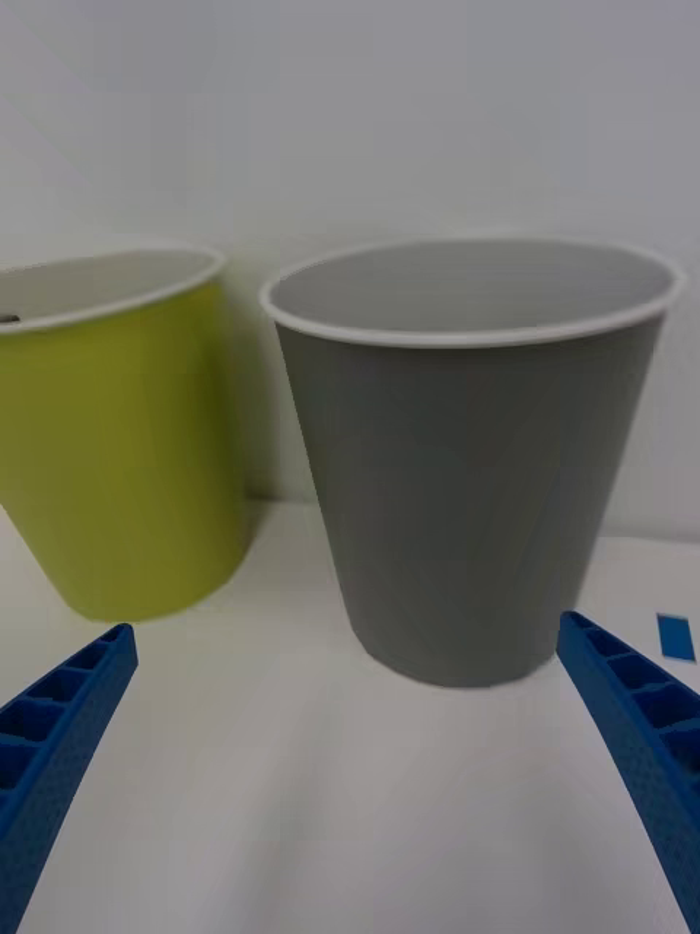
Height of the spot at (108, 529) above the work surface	0.091 m
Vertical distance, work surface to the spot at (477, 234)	0.239 m
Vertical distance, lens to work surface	0.308 m
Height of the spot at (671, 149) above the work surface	0.282 m
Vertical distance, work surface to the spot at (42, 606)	0.000 m
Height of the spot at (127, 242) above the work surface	0.243 m
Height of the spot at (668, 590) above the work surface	0.000 m
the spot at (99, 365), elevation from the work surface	0.206 m
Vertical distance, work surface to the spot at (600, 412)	0.190 m
